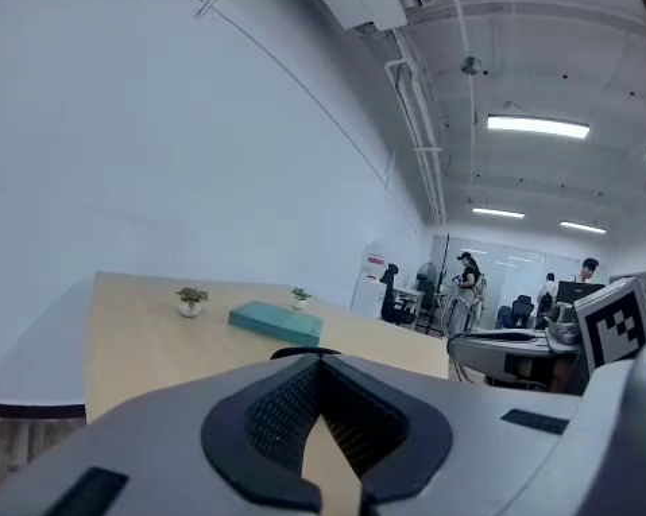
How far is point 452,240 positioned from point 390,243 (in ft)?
9.862

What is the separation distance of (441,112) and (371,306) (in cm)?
341.6

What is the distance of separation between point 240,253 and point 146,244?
19.53 inches

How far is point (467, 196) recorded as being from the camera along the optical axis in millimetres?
4789

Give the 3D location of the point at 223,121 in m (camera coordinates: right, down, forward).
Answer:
(-0.509, -0.697, 0.858)

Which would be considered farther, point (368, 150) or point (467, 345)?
point (368, 150)

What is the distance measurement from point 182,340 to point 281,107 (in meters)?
1.376

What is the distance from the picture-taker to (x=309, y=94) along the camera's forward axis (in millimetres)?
1283

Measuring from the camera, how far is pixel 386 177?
2.639m

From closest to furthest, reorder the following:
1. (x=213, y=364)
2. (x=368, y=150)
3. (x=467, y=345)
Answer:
(x=467, y=345)
(x=213, y=364)
(x=368, y=150)

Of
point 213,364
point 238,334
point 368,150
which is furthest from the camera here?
point 368,150

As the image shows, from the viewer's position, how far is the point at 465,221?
4.789 metres

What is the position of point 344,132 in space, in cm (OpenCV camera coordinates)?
(20.5, -117.3, 171.2)

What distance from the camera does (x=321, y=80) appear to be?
52.79 inches

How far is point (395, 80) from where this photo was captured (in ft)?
5.189

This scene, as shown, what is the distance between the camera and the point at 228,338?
17.11 inches

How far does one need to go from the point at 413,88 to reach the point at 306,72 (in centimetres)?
110.7

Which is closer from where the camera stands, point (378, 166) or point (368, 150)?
point (368, 150)

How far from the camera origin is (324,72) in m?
1.344

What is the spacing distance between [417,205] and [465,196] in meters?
1.928

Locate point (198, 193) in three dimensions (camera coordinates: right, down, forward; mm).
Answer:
(-591, -307, 853)

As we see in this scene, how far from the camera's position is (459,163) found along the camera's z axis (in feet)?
13.015

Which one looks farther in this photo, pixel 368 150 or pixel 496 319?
pixel 496 319
